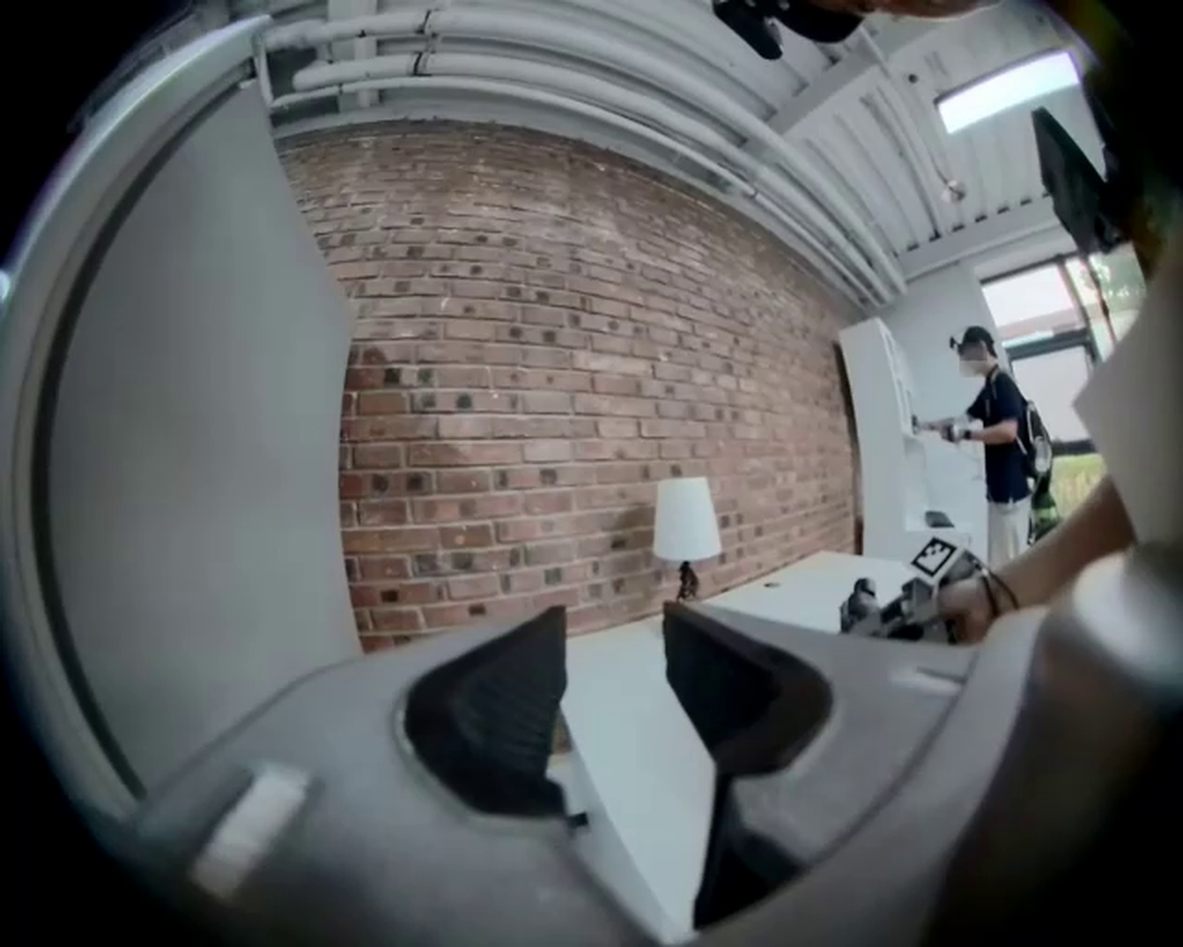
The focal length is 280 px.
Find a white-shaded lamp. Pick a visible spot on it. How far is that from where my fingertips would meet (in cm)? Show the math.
Where the fingertips would meet: at (621, 595), depth ≈ 11.0 cm
White-shaded lamp: at (688, 526), depth ≈ 56.8 cm
Ahead = object depth − fingertip depth = 56.8 − 11.0 = 45.8 cm
Right of the fingertips ≈ 17.3 cm
Down from the fingertips ≈ 7.2 cm
Total distance = √(ahead² + right² + down²) = √(45.8² + 17.3² + 7.2²) = 49.5 cm
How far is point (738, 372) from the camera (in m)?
0.906
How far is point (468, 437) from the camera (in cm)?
56.9
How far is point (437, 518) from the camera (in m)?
0.531
